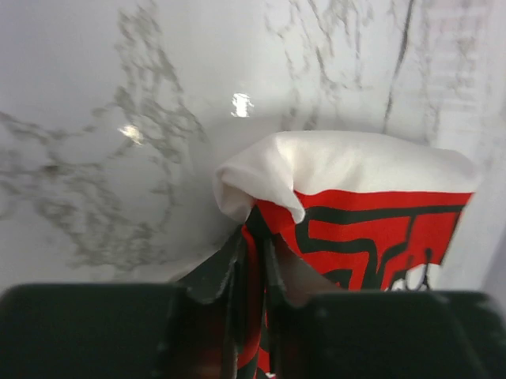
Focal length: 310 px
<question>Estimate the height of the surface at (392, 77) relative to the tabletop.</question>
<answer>0 millimeters</answer>
